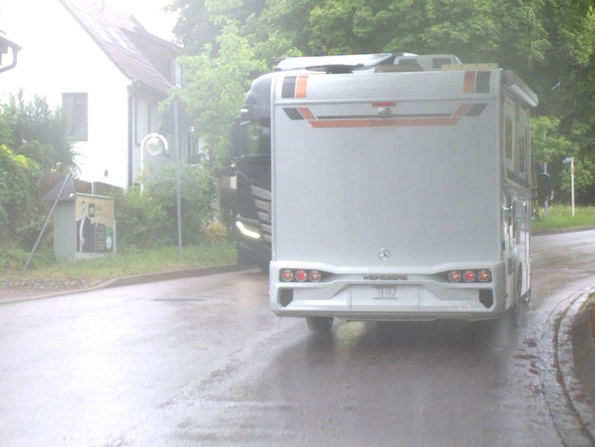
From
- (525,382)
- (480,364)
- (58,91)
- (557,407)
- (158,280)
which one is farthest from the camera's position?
(58,91)

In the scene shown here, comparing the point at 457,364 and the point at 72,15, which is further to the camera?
the point at 72,15

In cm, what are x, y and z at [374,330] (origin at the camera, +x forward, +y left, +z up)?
(1535, -71, -97)

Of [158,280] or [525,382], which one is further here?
[158,280]

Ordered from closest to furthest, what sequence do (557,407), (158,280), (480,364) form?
1. (557,407)
2. (480,364)
3. (158,280)

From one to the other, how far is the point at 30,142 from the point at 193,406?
31.8 metres

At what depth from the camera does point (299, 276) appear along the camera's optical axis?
15.3 m

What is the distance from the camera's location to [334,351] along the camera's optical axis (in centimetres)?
1546

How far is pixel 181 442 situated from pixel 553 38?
39.6 m

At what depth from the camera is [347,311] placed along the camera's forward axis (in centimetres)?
1544

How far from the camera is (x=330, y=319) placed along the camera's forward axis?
1550 cm

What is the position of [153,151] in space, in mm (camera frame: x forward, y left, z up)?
(48952, 4223, 2101)

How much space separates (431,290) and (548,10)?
27942mm

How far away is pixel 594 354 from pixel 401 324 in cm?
182

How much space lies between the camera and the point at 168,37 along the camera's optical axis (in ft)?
186

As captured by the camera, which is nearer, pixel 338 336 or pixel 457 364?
pixel 457 364

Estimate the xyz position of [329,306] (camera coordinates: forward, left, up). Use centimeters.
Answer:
(1550, -30, -76)

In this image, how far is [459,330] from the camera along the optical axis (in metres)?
15.4

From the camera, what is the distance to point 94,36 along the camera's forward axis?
47.8 meters

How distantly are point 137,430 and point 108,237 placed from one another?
79.8 feet

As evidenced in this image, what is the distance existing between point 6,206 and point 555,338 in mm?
19070

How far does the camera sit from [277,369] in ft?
46.4

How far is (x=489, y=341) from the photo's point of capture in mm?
15235
